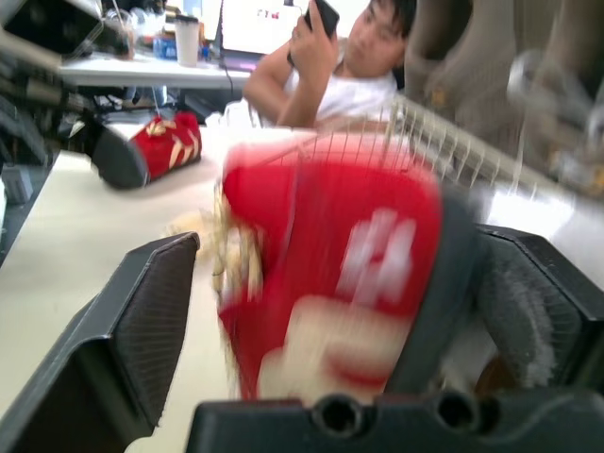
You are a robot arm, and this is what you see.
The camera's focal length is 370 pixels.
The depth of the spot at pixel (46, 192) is 41.7 cm.
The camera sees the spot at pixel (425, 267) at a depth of 8.1 cm.
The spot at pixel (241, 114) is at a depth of 113.7 cm.
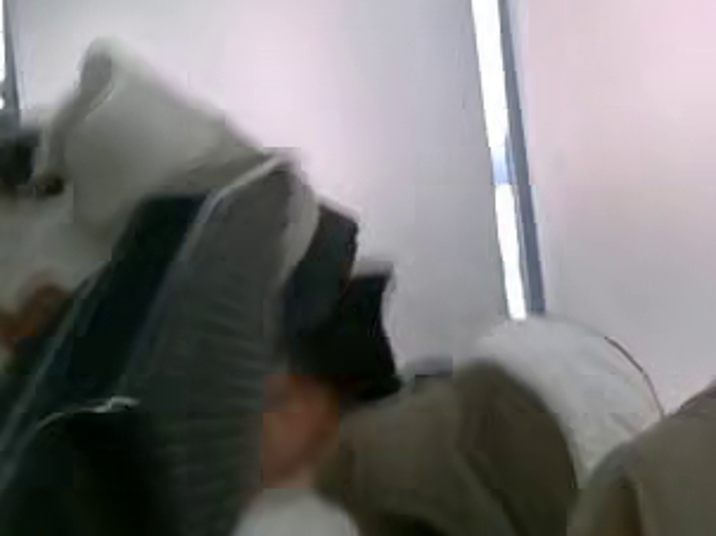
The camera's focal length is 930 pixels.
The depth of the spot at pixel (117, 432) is 7.1 cm.
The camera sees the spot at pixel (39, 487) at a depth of 6.9 cm.
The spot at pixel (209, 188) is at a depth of 8.8 cm.
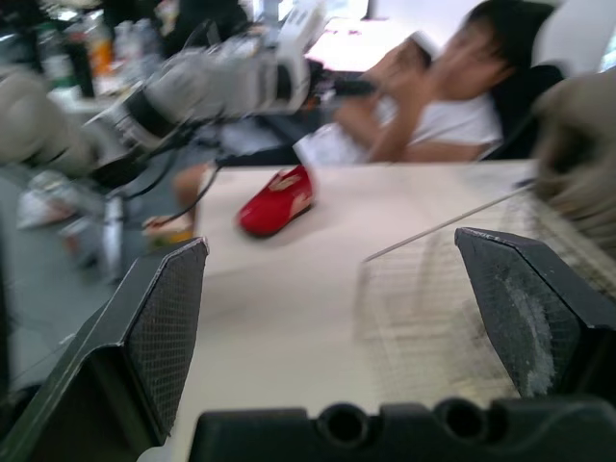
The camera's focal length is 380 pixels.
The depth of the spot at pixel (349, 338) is 41.7 cm.
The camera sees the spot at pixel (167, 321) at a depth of 7.3 cm.
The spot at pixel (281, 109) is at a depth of 43.3 cm.
